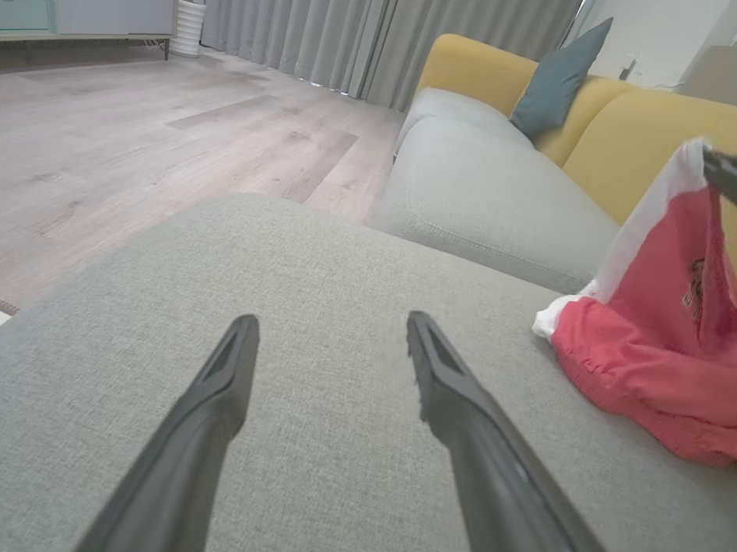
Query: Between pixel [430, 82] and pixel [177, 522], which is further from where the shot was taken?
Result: Pixel [430, 82]
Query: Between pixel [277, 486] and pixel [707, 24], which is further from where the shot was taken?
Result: Pixel [707, 24]
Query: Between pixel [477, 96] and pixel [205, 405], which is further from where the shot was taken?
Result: Pixel [477, 96]
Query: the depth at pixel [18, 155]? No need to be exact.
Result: ~1014 millimeters
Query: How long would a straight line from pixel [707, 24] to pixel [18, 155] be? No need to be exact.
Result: ~2450 millimeters
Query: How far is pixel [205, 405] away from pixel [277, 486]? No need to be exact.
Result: ~140 millimeters
